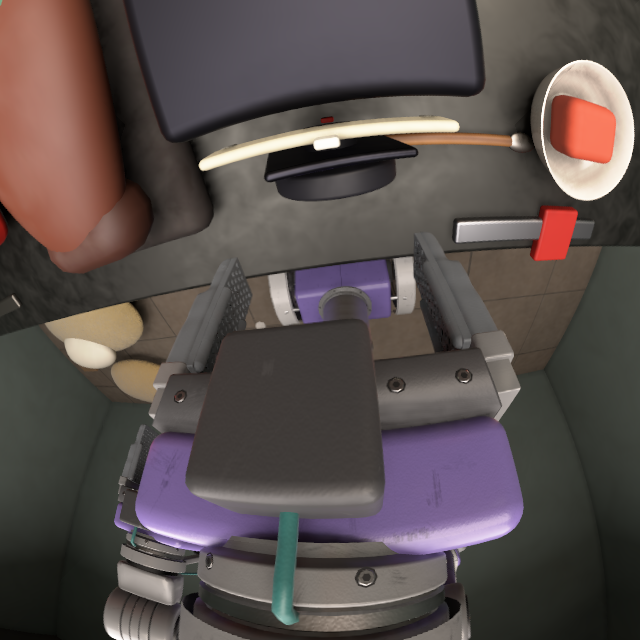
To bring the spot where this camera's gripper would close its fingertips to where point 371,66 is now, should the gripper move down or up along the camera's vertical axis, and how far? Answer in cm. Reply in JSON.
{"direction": "up", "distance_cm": 12.5}

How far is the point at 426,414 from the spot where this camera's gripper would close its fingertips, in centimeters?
11.0

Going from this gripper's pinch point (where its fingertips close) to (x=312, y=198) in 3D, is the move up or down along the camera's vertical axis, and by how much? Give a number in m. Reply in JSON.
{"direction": "up", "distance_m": 0.058}

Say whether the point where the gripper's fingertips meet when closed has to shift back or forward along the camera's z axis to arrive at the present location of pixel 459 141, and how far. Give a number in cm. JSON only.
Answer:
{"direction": "forward", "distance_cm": 12.9}

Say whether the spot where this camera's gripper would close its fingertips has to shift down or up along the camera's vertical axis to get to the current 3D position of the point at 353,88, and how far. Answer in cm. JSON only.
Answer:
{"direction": "up", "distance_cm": 11.5}

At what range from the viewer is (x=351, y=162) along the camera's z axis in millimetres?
172

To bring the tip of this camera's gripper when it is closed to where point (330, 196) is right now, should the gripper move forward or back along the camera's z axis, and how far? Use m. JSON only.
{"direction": "forward", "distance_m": 0.036}

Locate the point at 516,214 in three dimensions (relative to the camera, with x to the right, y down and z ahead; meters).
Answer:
(0.309, -0.166, 0.359)

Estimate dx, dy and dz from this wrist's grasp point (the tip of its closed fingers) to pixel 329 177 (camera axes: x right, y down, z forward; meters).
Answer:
(0.003, -0.068, 0.026)

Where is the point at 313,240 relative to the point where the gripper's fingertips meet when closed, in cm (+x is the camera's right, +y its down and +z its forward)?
(-1.4, -8.7, 26.1)

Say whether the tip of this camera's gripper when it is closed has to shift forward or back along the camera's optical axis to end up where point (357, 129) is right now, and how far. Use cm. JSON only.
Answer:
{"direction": "back", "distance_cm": 2.0}

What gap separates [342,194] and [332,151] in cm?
3.6

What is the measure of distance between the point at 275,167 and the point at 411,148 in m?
0.10

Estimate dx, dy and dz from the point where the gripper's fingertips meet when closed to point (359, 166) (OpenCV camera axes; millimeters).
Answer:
(24, -78, 28)

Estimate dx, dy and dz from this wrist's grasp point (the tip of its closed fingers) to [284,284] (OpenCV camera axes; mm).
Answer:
(-134, -100, 889)

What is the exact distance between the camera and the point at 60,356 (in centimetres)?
198.7

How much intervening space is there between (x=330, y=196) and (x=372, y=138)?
0.262 feet

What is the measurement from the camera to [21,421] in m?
1.39

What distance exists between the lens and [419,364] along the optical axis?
71mm

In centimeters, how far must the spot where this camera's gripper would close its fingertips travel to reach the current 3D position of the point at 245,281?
4.7
